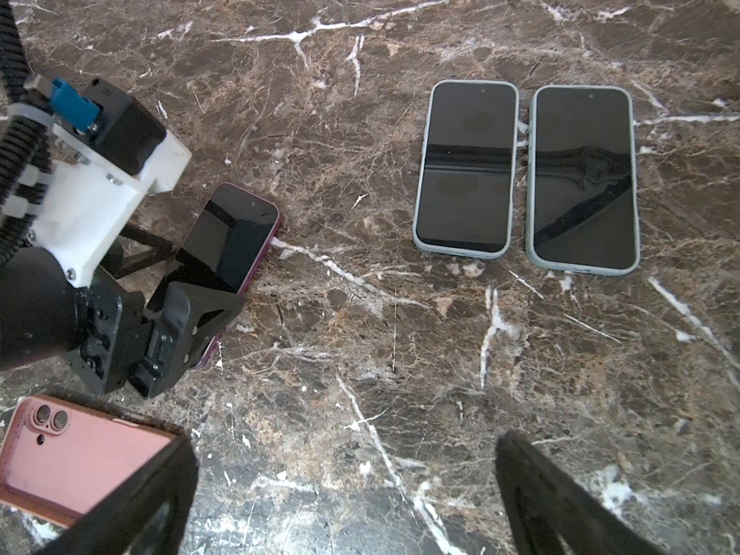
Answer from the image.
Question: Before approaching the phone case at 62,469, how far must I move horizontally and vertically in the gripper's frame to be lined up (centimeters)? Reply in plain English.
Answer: Aligning the claw with the phone case at 62,469 in the gripper's frame takes 22.7 centimeters to the left and 15.4 centimeters down.

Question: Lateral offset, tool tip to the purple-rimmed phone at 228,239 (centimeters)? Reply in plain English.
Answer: Measured left/right from the fingertips, the purple-rimmed phone at 228,239 sits 10.3 centimeters to the left.

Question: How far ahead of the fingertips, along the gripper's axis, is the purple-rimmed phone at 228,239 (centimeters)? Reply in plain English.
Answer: The fingertips would come level with the purple-rimmed phone at 228,239 after a forward move of 19.9 centimeters.

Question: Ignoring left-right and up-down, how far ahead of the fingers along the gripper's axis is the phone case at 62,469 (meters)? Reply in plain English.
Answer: The remaining forward travel before the fingers are even with the phone case at 62,469 is 0.097 meters.

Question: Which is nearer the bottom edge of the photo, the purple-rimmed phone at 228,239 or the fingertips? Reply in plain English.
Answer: The fingertips are nearer the bottom of the photo than the purple-rimmed phone at 228,239.

